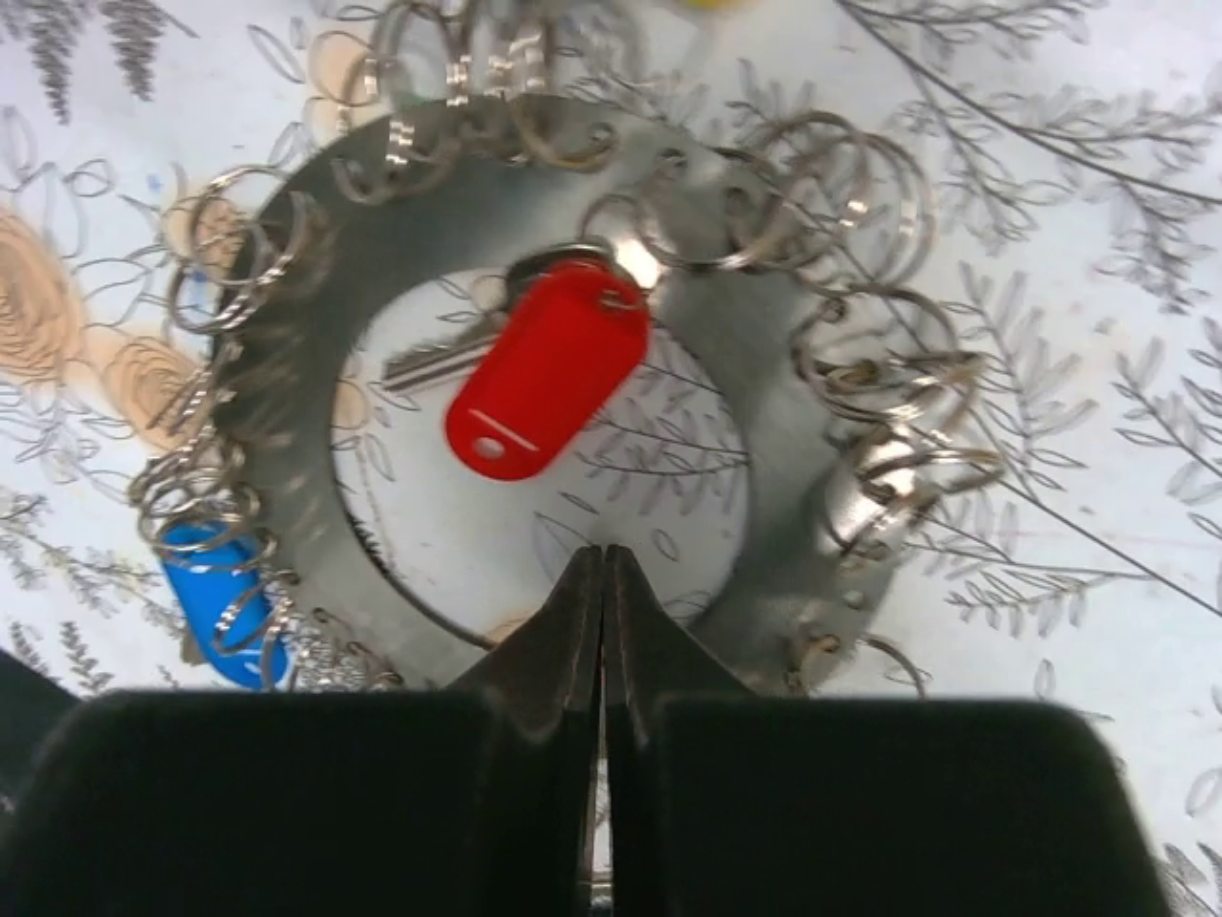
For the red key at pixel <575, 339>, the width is 2.1 cm.
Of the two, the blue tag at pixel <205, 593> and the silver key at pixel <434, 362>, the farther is the blue tag.
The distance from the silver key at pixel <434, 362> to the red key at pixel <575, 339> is 3.2 cm.
